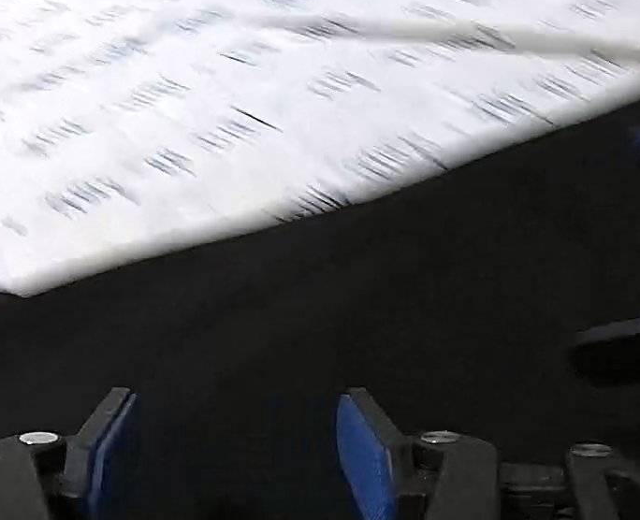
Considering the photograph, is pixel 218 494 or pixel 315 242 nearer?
pixel 218 494

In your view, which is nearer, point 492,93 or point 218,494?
point 218,494

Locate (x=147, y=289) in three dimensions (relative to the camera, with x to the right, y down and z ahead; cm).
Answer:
(-6.1, 1.1, 24.4)

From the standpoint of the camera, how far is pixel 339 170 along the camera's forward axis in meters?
0.312

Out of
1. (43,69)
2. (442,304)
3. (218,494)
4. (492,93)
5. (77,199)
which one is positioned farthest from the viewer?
(43,69)

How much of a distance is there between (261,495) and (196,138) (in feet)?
0.670

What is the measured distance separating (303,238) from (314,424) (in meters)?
0.084

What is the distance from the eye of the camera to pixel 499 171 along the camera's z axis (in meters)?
0.289

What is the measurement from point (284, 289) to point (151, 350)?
0.051 metres

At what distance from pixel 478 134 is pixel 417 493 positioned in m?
0.258

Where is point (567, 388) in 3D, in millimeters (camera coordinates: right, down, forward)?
(76, 39, 203)

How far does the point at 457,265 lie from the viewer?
248 millimetres

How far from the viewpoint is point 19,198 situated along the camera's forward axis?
1.007 ft

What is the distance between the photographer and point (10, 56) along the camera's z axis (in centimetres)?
43.4

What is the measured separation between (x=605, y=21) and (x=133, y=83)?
297 millimetres

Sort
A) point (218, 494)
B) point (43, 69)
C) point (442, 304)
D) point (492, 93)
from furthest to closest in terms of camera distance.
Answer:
point (43, 69) > point (492, 93) > point (442, 304) > point (218, 494)

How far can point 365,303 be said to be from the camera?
0.236m

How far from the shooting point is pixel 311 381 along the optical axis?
21.3cm

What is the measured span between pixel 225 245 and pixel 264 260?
1.9 centimetres

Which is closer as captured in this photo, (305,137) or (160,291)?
(160,291)

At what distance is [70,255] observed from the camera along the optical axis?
27.5 centimetres

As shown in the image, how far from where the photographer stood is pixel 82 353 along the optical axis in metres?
0.222

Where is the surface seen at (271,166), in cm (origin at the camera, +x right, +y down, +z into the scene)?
(-2.2, -4.2, 31.6)
